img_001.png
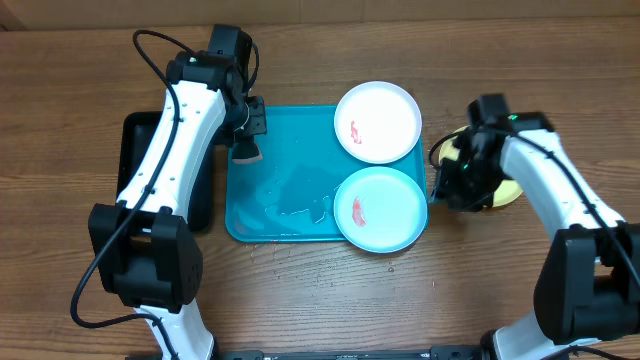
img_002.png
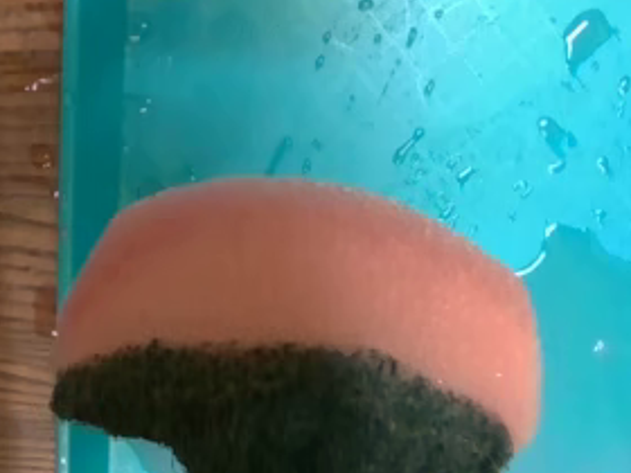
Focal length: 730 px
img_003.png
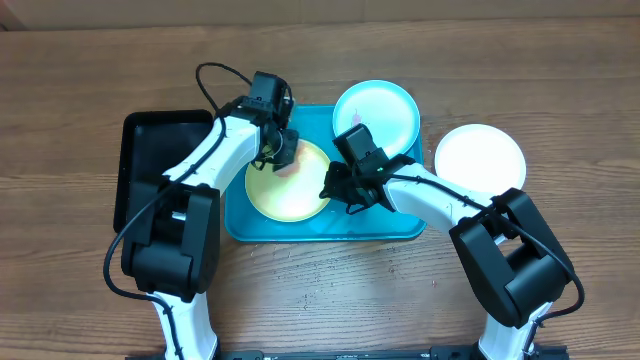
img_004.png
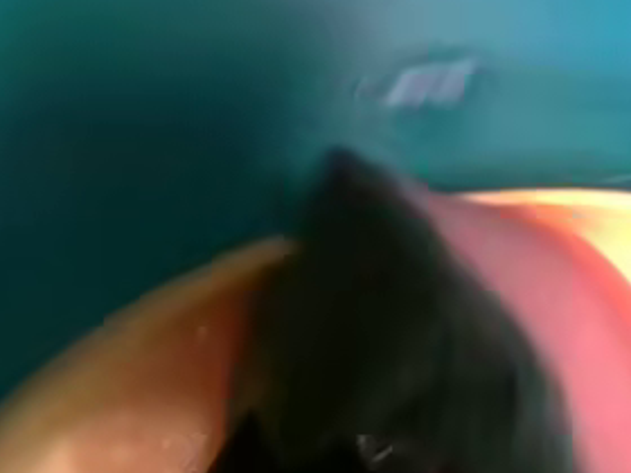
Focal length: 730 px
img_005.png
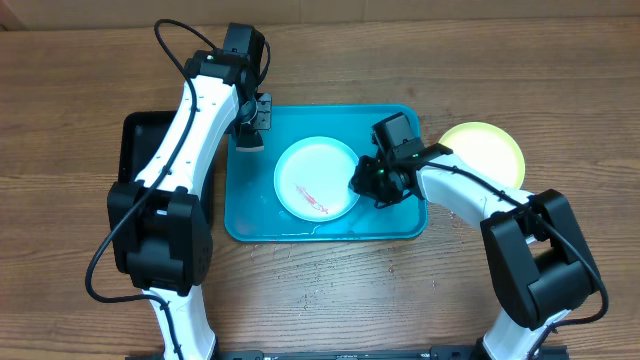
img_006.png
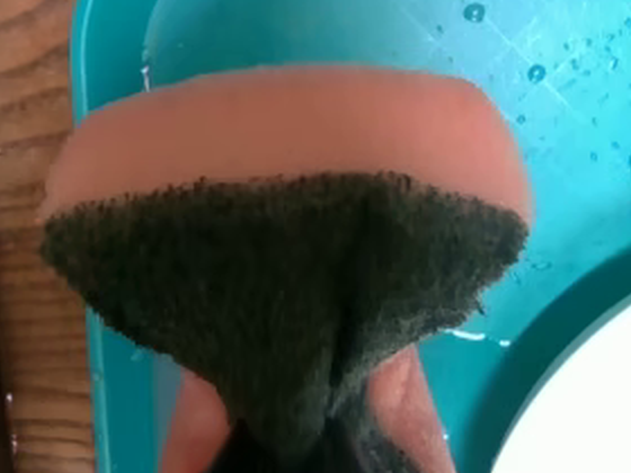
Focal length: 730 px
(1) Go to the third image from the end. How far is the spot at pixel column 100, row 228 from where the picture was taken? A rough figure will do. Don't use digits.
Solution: eleven centimetres
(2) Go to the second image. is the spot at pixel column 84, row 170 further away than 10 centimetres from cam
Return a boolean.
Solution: true
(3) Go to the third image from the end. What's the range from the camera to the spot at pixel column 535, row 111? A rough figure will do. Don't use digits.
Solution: eleven centimetres
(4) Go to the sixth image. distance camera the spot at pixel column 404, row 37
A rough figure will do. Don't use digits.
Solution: eighteen centimetres
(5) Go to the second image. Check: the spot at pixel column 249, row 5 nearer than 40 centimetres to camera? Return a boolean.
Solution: true
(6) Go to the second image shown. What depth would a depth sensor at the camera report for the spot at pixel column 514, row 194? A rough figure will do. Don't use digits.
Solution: twenty-two centimetres
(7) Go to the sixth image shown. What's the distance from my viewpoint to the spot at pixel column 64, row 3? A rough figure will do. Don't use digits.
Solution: eighteen centimetres
